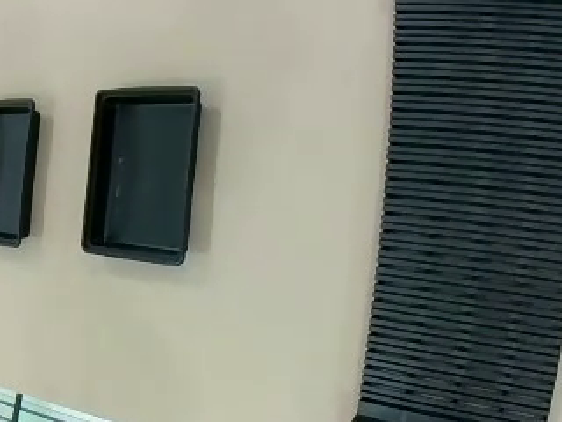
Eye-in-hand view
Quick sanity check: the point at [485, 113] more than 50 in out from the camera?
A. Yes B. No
B.
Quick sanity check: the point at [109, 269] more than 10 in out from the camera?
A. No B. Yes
B.
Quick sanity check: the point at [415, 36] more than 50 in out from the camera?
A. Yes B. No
B.
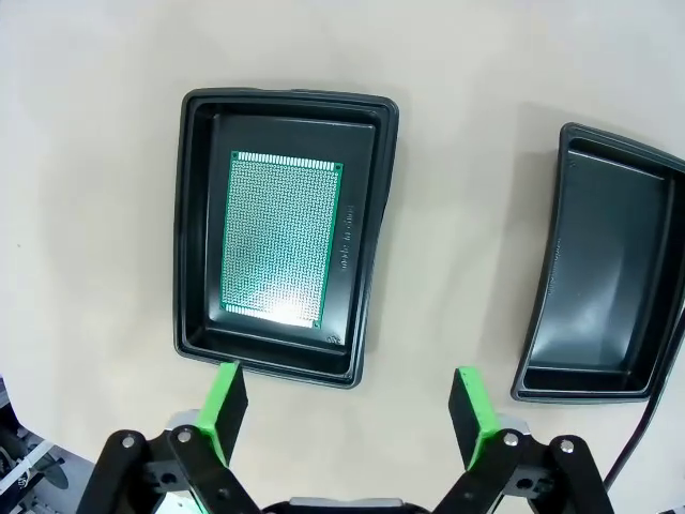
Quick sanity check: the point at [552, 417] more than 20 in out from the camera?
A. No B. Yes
A.
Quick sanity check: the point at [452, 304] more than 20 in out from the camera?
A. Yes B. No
B.
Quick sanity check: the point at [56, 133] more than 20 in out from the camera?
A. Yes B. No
B.
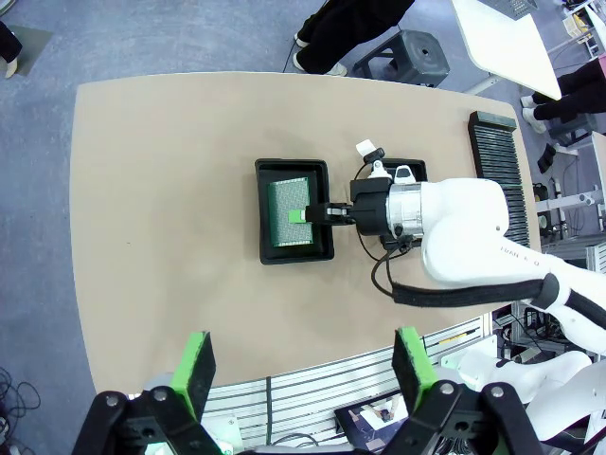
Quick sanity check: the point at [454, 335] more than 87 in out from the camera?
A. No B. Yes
A.
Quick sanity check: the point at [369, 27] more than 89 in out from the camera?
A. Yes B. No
B.
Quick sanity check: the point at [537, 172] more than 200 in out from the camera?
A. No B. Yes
A.
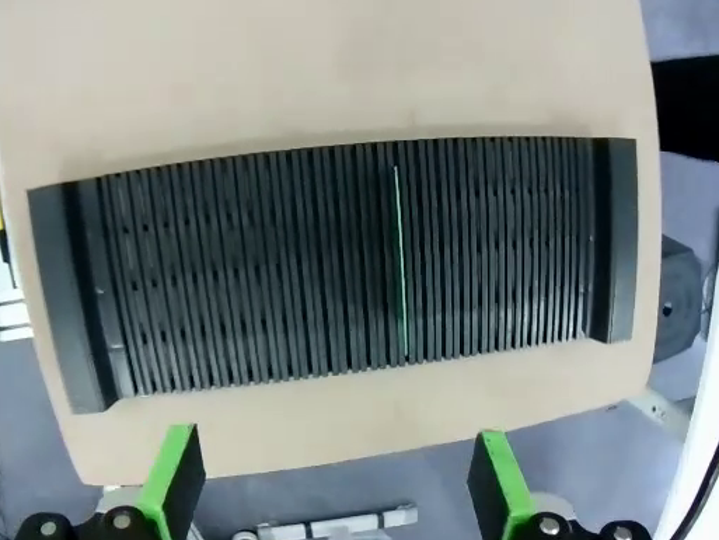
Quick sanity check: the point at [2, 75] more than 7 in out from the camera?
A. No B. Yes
B.
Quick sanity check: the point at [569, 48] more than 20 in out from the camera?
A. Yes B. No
B.
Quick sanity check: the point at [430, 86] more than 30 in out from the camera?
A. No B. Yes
A.
